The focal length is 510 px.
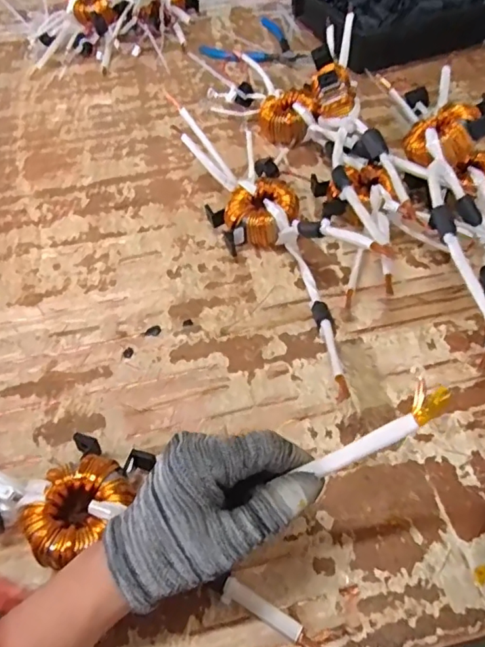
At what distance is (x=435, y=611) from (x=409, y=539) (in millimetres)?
43

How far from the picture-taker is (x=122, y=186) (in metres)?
0.584

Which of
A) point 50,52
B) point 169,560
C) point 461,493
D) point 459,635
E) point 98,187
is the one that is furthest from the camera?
point 50,52

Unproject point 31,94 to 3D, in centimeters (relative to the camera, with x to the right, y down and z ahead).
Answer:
(-29.0, -31.4, 70.7)

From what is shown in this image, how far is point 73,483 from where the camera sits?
0.343 meters

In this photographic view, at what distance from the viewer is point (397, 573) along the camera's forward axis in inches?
13.17

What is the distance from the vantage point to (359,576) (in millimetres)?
335

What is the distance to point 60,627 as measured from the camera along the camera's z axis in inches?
10.37

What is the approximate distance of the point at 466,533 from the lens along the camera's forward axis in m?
0.347

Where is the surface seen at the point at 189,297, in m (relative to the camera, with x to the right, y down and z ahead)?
(-0.050, -0.024, 0.484)

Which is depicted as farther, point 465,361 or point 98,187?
point 98,187

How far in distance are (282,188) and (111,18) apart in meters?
0.436

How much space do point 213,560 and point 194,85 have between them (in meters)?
0.637

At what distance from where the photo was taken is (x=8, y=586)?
306 mm

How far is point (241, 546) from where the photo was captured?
0.255 m

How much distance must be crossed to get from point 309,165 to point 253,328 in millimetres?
240

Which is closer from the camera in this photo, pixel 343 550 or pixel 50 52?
pixel 343 550

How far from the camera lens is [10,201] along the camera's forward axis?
0.577 metres

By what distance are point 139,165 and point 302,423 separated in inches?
14.66

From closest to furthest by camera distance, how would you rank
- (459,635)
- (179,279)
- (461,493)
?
(459,635) → (461,493) → (179,279)

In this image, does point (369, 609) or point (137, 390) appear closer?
point (369, 609)

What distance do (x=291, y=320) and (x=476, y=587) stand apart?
0.797 feet

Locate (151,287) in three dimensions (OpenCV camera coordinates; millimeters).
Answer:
(-87, -34, 491)
